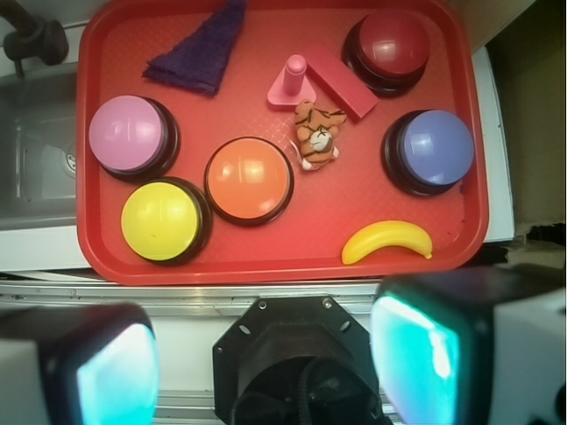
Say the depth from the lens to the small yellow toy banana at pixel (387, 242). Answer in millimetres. 271
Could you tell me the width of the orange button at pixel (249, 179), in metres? 0.079
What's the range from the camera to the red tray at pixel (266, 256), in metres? 0.289
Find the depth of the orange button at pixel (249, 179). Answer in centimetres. 26.0
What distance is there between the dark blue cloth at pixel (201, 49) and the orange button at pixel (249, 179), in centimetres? 14.2
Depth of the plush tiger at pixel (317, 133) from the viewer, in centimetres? 26.4
